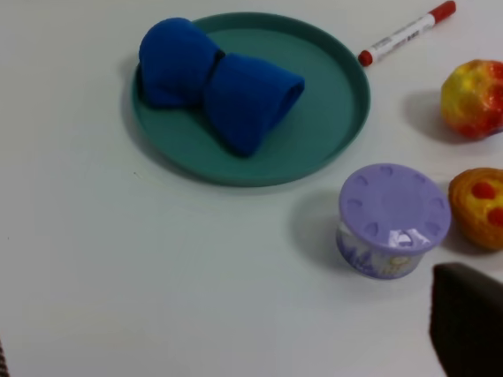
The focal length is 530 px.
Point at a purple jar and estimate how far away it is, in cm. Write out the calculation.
Location: (392, 219)
Edge pixels: (345, 260), (427, 177)
Span in the image = sqrt((427 - 345)^2 + (260 - 177)^2) = 117 px
True span ≈ 8.6 cm
Distance = focal length * true span / span in the image = 530 * 8.6 / 117 = 39.0 cm
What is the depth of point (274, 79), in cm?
45.5
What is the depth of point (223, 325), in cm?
37.6
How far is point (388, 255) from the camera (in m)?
0.367
